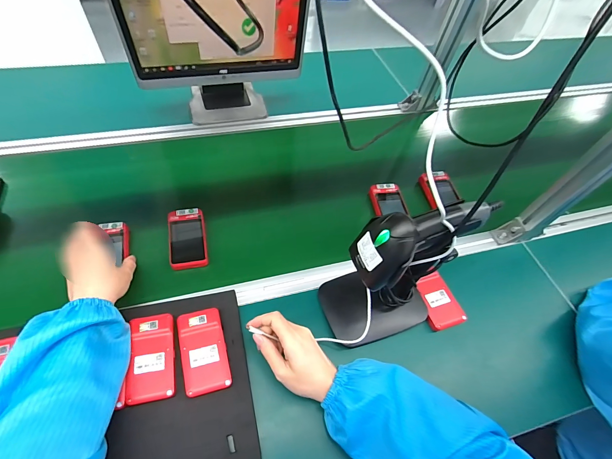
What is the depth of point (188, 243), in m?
0.547
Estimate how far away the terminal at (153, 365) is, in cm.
42.7
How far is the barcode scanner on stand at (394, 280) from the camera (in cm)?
41.8
